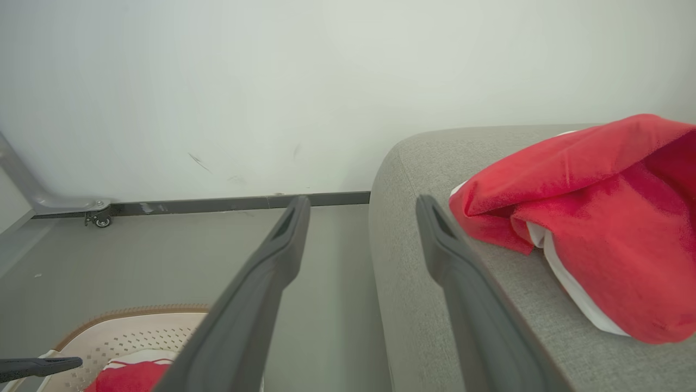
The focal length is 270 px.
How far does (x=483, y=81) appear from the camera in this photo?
2.100 ft

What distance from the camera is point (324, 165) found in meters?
0.776

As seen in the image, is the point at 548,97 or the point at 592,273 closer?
the point at 592,273

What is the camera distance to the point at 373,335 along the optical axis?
570mm

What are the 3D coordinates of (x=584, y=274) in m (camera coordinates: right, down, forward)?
(0.155, 0.038, 0.171)

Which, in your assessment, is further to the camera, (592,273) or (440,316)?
(440,316)

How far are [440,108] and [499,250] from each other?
539mm

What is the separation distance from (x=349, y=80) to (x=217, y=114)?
13.36 inches

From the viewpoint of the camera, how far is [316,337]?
0.568 metres

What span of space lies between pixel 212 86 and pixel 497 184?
66.2cm

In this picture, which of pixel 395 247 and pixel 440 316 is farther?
pixel 395 247

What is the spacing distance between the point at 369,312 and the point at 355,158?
41.6 centimetres

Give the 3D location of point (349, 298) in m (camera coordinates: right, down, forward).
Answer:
(0.001, 0.193, 0.637)

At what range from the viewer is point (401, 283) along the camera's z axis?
32.6cm

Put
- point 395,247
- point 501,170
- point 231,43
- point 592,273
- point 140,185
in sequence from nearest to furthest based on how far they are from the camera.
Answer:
point 592,273 < point 501,170 < point 395,247 < point 231,43 < point 140,185

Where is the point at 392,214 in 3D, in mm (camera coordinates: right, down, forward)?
(63, -3, 384)

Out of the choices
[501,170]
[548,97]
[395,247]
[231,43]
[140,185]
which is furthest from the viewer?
[140,185]

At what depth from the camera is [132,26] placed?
0.540m

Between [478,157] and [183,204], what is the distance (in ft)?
2.764

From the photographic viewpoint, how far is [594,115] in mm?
699

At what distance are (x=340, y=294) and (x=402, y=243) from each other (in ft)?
1.149

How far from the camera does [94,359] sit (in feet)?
1.358

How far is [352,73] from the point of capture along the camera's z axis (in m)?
0.620
